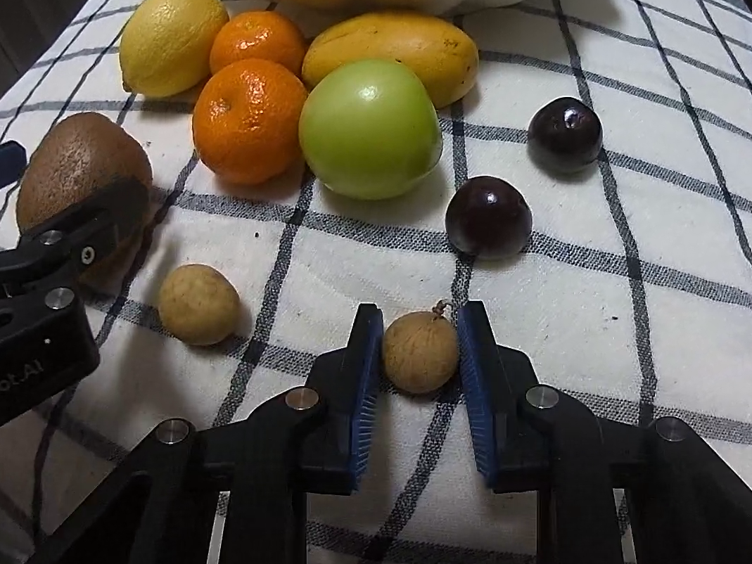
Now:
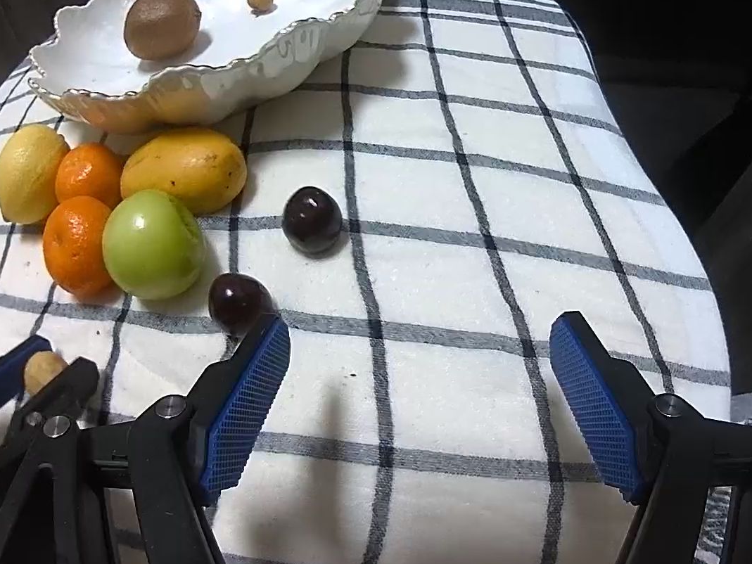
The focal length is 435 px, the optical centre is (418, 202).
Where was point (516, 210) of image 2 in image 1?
[744, 172]
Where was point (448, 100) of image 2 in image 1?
[666, 52]
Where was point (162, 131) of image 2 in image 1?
[366, 10]
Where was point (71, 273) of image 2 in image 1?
[240, 149]
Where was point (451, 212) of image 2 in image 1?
[691, 160]
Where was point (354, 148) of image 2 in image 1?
[586, 76]
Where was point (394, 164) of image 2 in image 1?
[629, 101]
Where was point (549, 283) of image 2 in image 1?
out of view
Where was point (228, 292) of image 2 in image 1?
[489, 198]
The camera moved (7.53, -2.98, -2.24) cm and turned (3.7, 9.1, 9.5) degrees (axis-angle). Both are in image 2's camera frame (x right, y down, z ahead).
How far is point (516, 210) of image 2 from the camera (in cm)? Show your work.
Same point in image 1: (744, 172)
Lens distortion: too large to triangulate
Depth by eye ~ 20.9 cm
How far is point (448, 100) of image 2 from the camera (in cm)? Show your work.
Same point in image 1: (666, 52)
Lens distortion: too large to triangulate
Depth by eye ~ 26.0 cm
